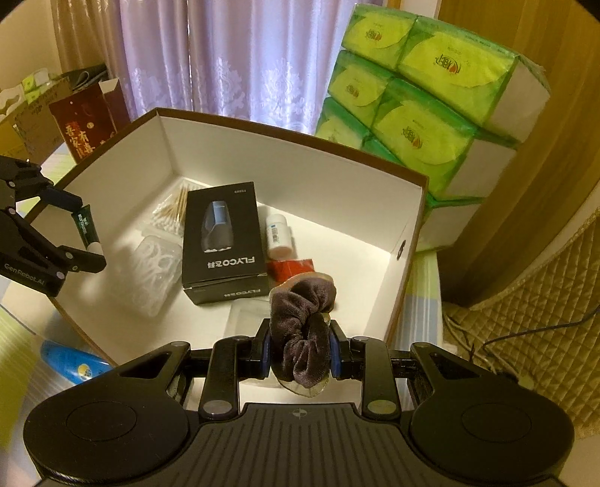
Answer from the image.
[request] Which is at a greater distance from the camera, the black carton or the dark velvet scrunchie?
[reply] the black carton
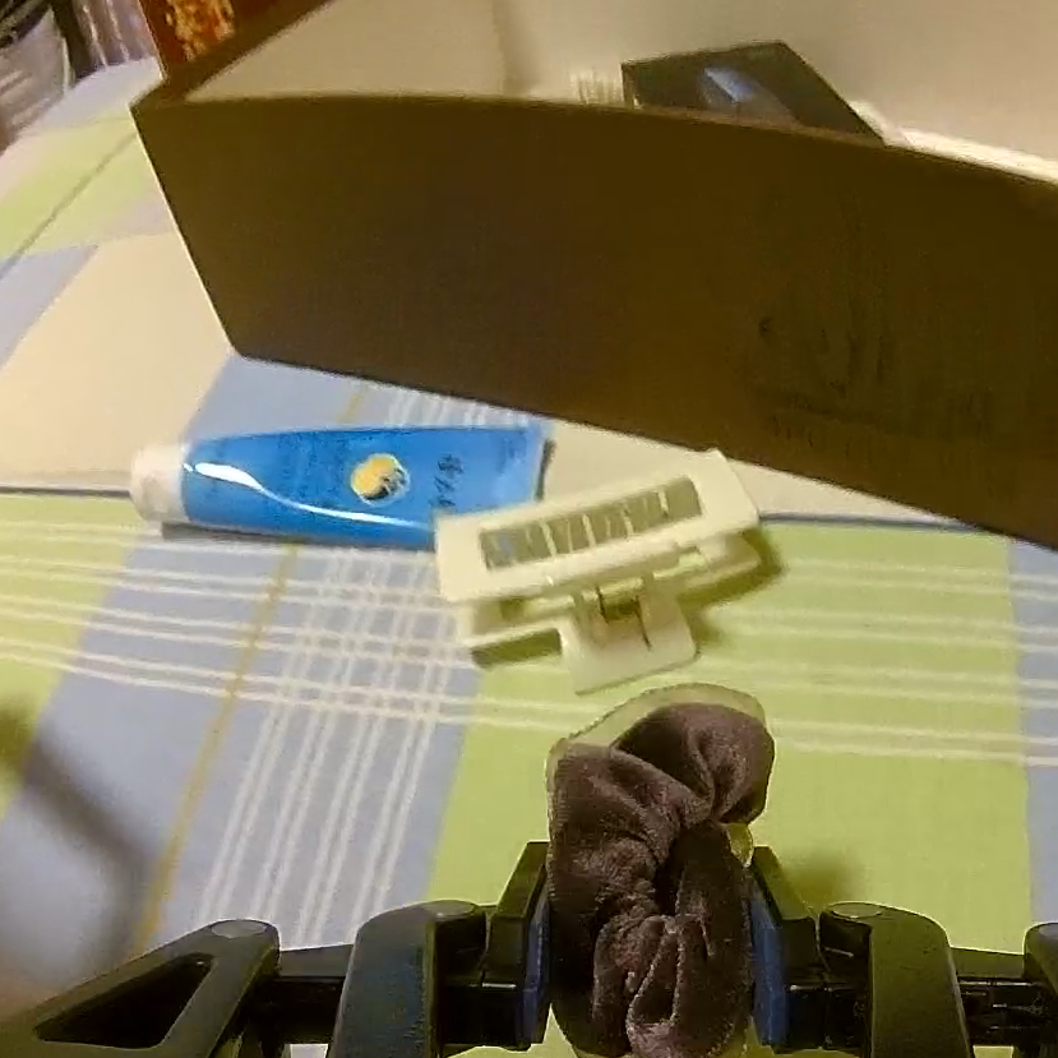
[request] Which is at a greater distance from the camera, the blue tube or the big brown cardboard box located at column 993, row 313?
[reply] the blue tube
